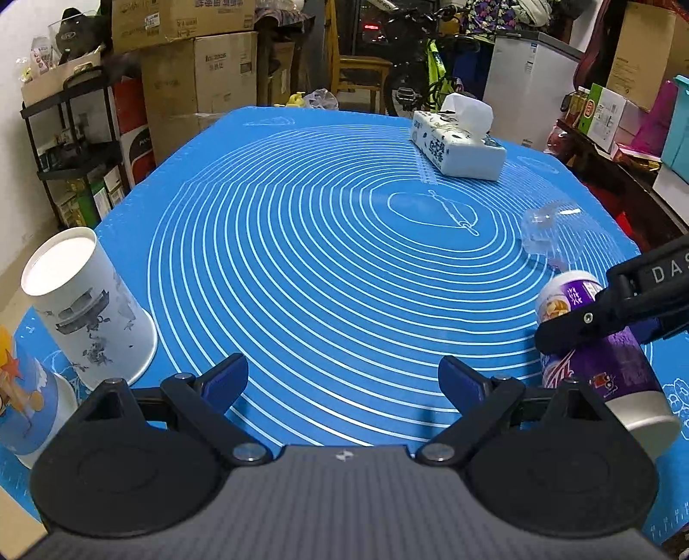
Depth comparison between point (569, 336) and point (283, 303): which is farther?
Point (283, 303).

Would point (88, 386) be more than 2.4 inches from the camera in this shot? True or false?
True.

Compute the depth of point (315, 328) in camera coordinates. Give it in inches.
7.8 inches.

